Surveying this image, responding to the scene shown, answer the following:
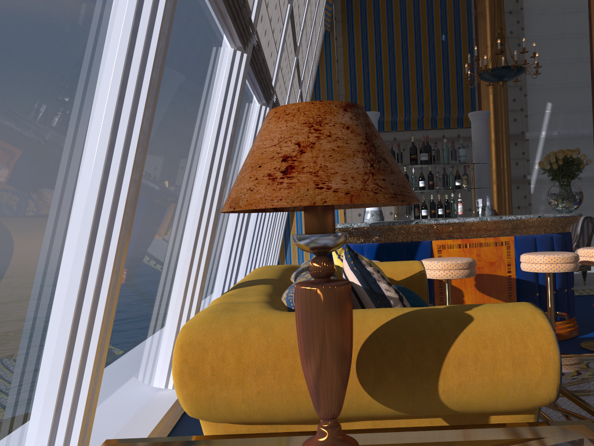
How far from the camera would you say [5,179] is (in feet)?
58.4

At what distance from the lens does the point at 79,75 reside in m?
19.7

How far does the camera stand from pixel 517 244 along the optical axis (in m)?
4.18

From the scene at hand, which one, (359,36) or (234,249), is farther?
(359,36)

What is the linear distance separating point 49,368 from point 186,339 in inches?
53.2

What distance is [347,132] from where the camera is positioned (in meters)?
1.03

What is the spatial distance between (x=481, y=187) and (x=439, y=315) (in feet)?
14.8

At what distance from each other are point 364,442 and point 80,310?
2.36 m

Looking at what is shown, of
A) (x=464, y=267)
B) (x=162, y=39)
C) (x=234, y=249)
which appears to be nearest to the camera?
(x=162, y=39)

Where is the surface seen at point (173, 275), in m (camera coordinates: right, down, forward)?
(-5.24, 1.83, 19.99)

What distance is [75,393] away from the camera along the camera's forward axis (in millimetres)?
1699

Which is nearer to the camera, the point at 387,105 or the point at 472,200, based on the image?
the point at 472,200

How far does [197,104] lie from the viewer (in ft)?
68.5

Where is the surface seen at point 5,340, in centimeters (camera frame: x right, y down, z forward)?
(-1043, 384, 1774)

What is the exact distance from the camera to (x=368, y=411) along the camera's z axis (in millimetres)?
1316

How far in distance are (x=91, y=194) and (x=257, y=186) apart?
35.2 inches

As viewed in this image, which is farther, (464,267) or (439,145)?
(439,145)

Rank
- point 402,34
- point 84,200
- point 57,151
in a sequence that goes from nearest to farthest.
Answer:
point 84,200
point 402,34
point 57,151

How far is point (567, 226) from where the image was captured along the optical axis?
4.39 meters

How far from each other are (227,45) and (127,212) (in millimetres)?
1859

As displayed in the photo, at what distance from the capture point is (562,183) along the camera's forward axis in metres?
4.43

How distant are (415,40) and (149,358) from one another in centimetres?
944

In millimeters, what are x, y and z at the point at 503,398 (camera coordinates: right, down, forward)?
(490, 425, 1290)
